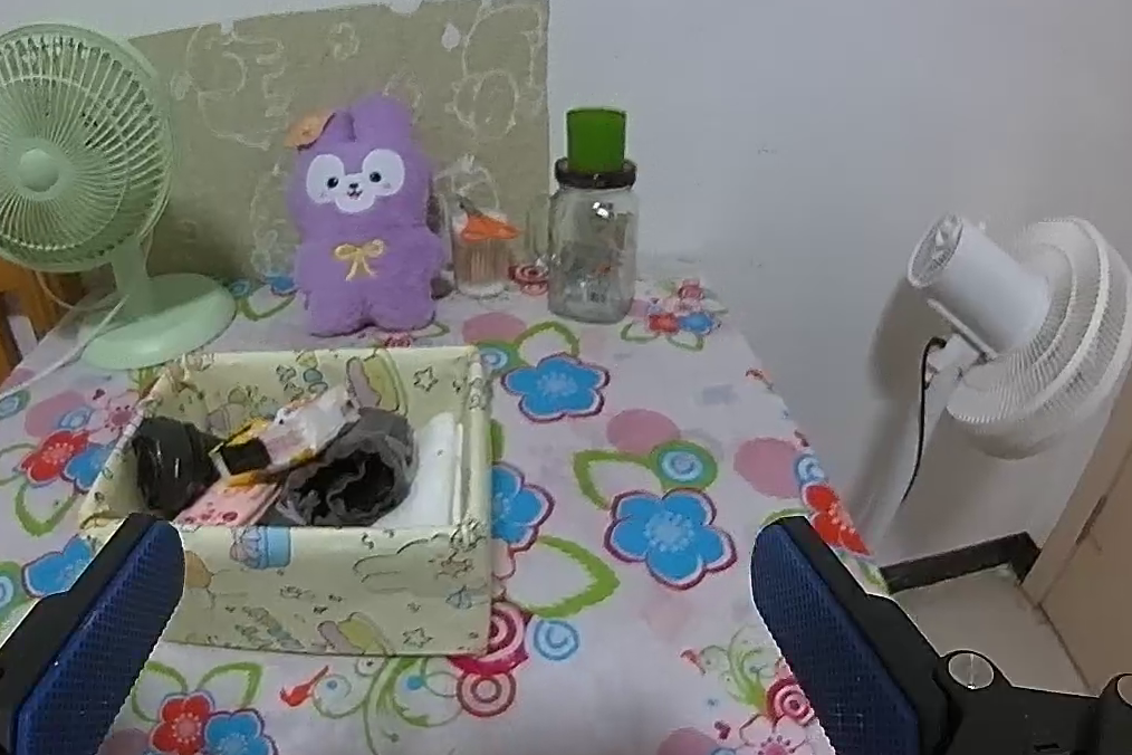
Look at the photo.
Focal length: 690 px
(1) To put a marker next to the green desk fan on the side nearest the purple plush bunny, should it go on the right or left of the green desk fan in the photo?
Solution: Right
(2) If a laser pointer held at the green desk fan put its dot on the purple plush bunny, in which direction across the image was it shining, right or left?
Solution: Right
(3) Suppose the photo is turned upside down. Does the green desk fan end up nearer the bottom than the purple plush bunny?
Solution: Yes
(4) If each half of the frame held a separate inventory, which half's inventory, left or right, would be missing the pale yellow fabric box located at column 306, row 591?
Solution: Right
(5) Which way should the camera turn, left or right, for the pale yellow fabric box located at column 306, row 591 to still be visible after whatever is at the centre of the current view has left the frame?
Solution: Left
